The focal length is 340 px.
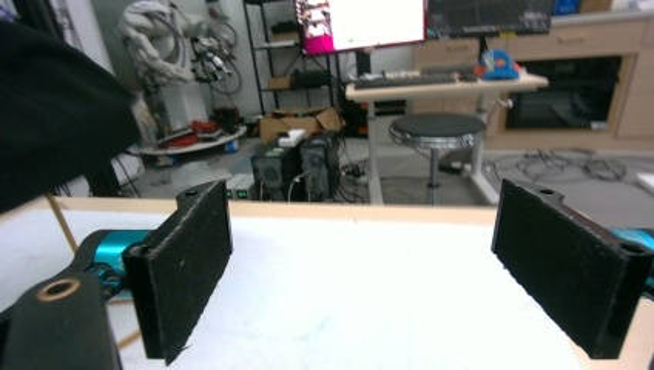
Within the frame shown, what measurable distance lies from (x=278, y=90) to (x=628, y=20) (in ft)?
8.378

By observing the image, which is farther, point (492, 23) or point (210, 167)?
point (210, 167)

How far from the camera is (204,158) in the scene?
9.654 ft

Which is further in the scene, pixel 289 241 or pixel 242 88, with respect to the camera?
pixel 242 88

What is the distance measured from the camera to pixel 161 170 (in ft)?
9.069

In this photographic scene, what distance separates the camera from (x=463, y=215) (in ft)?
1.526

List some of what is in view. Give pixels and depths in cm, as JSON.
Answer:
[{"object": "lit monitor", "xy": [358, 23], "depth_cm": 161.8}]

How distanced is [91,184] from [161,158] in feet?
5.012

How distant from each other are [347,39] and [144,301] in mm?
1757

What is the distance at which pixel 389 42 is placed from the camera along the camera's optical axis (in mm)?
1637

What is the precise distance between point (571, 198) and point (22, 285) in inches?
84.26

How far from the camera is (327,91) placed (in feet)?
10.732

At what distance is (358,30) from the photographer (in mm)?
1628

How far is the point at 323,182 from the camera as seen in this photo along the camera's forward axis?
1.881 meters

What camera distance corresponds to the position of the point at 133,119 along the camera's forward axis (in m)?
0.275

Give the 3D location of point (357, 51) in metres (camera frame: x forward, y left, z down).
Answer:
(1.679, -0.151, -0.667)

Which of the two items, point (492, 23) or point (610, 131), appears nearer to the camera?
point (492, 23)

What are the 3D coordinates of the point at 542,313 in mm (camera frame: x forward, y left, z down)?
(290, -188, 113)
